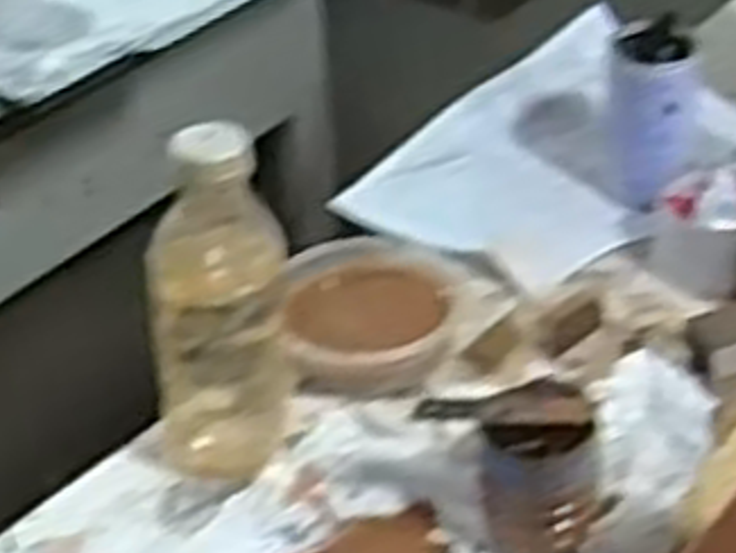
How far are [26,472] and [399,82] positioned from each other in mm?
758

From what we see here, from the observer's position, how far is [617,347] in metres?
1.003

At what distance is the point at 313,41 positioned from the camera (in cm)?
224.7

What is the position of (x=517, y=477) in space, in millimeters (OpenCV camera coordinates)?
(80, 108, 856)

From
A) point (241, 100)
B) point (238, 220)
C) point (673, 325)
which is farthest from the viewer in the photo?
point (241, 100)

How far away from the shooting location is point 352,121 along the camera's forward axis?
2.377m

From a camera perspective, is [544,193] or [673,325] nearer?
[673,325]

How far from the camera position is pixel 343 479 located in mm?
920

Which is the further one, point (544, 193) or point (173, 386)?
point (544, 193)

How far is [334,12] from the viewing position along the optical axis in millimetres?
2303

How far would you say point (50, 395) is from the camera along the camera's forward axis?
2.188 m

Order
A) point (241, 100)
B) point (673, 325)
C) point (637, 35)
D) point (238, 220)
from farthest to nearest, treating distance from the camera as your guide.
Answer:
point (241, 100)
point (637, 35)
point (673, 325)
point (238, 220)

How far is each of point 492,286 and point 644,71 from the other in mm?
179

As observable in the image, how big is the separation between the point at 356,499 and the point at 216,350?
0.117 meters

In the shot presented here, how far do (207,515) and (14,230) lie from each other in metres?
1.226

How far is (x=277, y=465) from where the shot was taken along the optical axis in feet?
3.074

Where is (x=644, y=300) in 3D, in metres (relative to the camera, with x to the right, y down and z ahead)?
(0.182, 0.016, 1.040)

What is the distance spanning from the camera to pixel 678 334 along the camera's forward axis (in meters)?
0.986

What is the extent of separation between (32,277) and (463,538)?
1302 millimetres

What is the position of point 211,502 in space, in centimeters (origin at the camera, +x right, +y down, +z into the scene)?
(-8.9, 12.8, 92.1)

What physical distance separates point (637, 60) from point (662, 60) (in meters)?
0.026

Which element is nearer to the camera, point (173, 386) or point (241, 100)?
point (173, 386)

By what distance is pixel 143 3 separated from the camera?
4.531 ft
